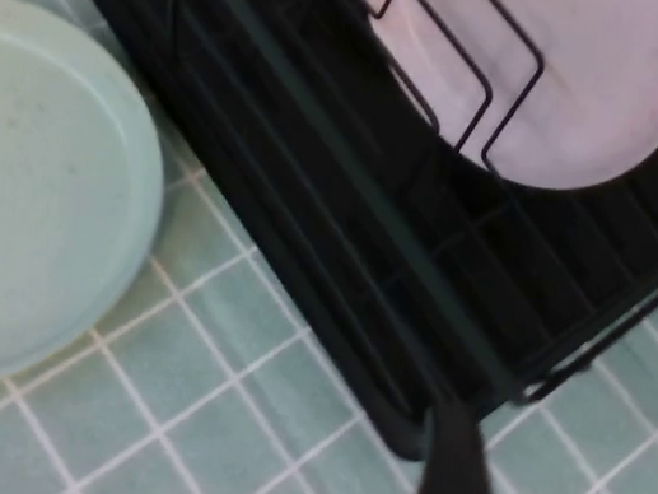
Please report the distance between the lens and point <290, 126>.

Roughly 41 cm from the viewpoint.

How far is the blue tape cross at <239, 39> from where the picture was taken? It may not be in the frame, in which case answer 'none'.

none

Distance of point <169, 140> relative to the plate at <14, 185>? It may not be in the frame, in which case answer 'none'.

Approximately 8 cm.

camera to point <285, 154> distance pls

It's about 40 cm away.

